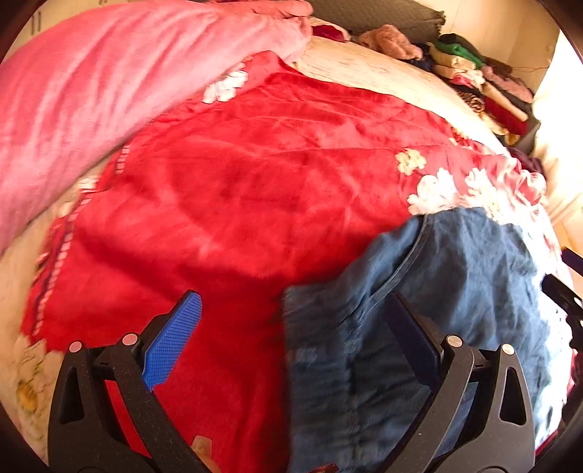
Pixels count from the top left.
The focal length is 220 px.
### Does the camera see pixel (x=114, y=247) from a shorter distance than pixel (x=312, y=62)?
Yep.

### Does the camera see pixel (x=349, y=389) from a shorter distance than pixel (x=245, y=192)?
Yep.

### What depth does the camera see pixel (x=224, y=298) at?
13.3 centimeters.

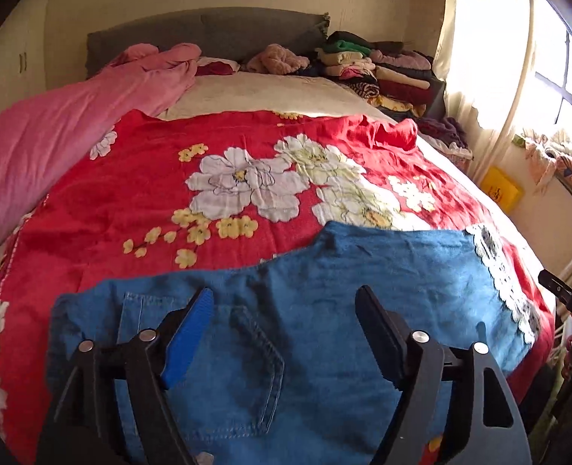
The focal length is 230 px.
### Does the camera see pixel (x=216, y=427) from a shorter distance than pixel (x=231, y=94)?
Yep.

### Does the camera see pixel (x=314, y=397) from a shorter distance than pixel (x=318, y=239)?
Yep.

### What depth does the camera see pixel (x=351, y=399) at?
13.4 centimeters.

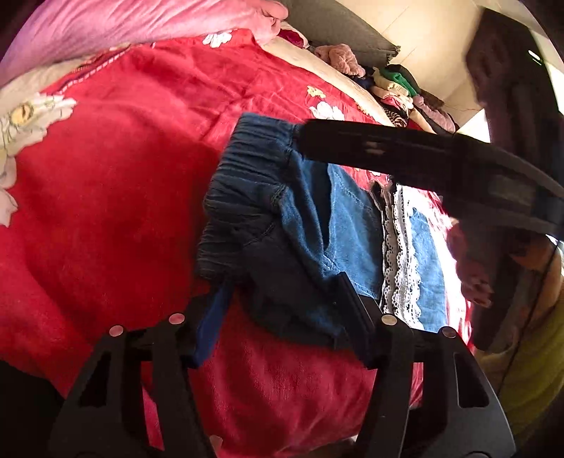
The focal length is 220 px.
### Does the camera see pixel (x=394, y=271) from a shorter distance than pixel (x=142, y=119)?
Nope.

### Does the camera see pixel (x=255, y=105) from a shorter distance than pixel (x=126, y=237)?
Nope.

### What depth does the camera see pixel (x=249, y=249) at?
10.7 centimeters.

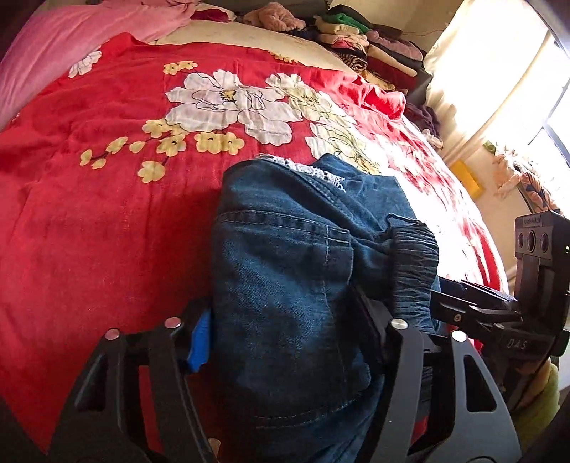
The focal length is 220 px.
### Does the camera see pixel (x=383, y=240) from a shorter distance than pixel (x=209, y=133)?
Yep.

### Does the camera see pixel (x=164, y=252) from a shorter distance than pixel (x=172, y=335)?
Nope.

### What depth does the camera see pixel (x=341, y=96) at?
38.9 centimeters.

